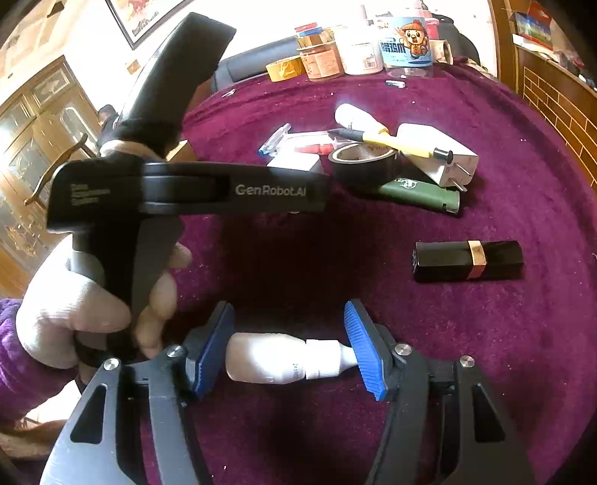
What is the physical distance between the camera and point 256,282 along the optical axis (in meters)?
0.150

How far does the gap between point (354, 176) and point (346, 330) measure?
10.2cm

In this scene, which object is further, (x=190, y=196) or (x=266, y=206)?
(x=266, y=206)

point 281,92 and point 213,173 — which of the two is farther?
point 281,92

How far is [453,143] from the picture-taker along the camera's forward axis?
13.3 centimetres

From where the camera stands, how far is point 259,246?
168 mm

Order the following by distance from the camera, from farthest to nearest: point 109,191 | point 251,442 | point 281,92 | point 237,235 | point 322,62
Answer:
point 281,92 → point 322,62 → point 237,235 → point 251,442 → point 109,191

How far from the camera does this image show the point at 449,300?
0.104m

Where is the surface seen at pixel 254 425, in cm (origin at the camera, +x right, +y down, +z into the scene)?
(-2.2, 9.7, 9.4)

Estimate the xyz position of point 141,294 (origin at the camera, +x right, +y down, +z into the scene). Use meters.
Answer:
(-0.075, 0.025, 0.091)

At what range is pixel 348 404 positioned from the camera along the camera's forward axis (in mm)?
90

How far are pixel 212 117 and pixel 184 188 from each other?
0.488 meters

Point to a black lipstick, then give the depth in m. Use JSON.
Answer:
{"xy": [467, 260], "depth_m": 0.098}

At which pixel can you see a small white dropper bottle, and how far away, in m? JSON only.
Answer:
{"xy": [270, 359], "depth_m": 0.090}

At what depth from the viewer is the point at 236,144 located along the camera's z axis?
295 millimetres

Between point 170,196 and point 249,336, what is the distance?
6.8cm

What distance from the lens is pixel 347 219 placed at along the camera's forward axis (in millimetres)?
158

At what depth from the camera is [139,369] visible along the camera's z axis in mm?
59

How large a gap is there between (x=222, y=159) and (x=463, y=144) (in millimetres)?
283
